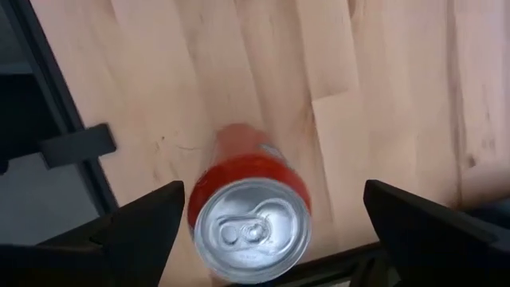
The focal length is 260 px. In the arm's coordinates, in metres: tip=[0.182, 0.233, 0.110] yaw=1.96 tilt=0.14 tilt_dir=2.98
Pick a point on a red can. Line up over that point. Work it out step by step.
Red can: at (249, 209)
Spot straight below the gripper: (274, 180)
Error right in the picture ≈ -0.012 m
Error up in the picture ≈ -0.013 m
Picture right, in the arm's axes = (cos(yaw), sin(yaw)) = (cos(1.96), sin(1.96)) = (-0.379, 0.925)
Picture up, in the arm's axes = (-sin(yaw), cos(yaw)) = (-0.925, -0.379)
Move = error right × picture right + error up × picture up = -0.012 × (-0.379, 0.925) + (-0.013) × (-0.925, -0.379) = (0.017, -0.006) m
New position = tip + move = (0.182, 0.233) + (0.017, -0.006) = (0.199, 0.227) m
Distance to move = √(0.017² + (-0.006)²) = 0.018 m
Already lined up (within 0.02 m)? 0.018 < 0.02, so yes
